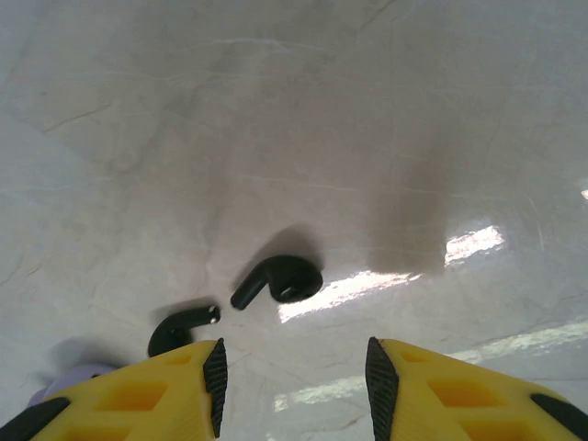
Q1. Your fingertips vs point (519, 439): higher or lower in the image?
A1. higher

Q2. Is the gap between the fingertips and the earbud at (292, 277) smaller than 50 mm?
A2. yes

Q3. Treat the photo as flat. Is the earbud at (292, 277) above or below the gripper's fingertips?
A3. above

